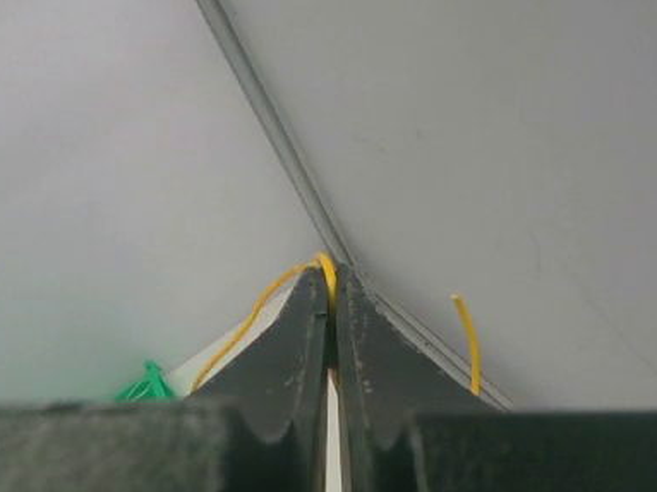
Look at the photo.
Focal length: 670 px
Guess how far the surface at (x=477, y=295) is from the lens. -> 63.9 centimeters
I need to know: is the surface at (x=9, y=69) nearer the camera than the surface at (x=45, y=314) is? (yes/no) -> Yes
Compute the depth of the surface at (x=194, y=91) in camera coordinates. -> 82.6 centimeters
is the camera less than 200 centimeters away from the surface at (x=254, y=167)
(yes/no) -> Yes
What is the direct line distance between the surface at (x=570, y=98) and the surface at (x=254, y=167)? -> 60.3 centimeters
